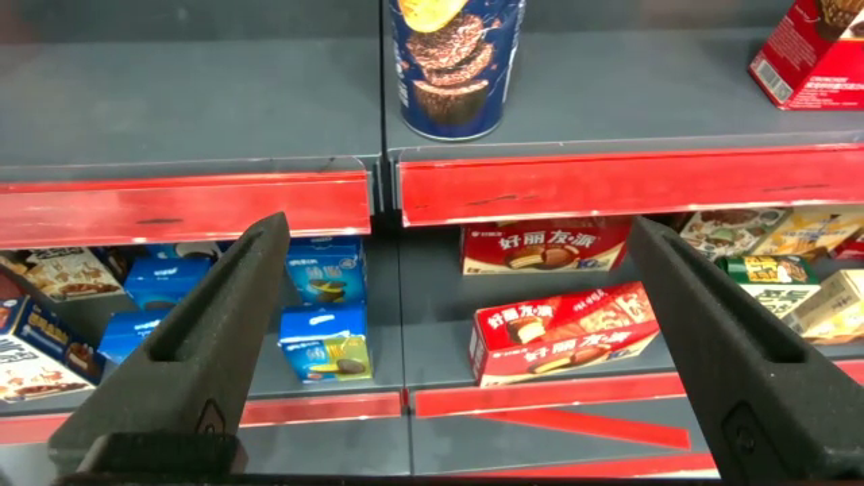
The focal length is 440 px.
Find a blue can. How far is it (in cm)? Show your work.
Pixel: (452, 68)
Edge pixels: (397, 70), (509, 70)
Apparent span = 509 - 397 = 112 px
Real span ≈ 6.2 cm
Depth = focal length × real span / apparent span = 440 × 6.2 / 112 = 24.4 cm
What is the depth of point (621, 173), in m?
0.27
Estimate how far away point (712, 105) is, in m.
0.29
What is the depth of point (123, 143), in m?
0.27
